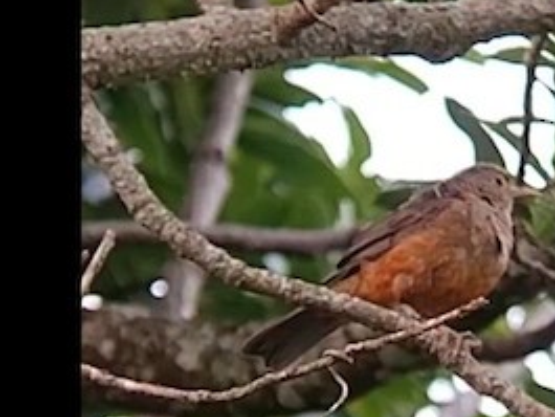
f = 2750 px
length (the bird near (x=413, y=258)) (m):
0.24
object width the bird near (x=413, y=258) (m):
0.08
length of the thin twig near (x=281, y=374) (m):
0.27
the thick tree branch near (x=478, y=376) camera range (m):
1.93
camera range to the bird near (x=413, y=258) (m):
1.99
